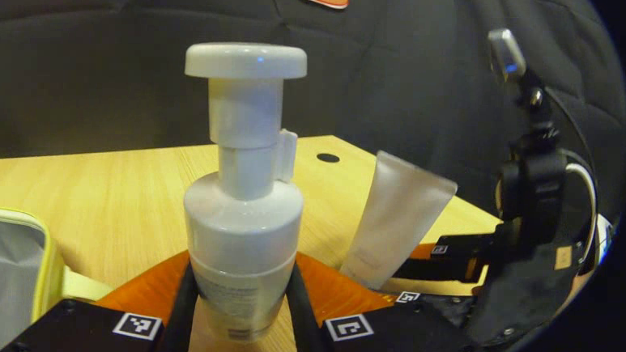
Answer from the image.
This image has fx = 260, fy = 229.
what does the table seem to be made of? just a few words light-coloured wood
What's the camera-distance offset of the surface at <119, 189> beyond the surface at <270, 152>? 26.1 cm
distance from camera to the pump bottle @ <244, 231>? 8.4 cm
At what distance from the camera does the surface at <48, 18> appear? 17.6 cm
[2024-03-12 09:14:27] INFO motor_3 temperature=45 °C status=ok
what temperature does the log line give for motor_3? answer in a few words 45 °C
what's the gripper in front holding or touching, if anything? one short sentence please it has a white pump bottle between its fingers.
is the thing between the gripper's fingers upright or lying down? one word upright
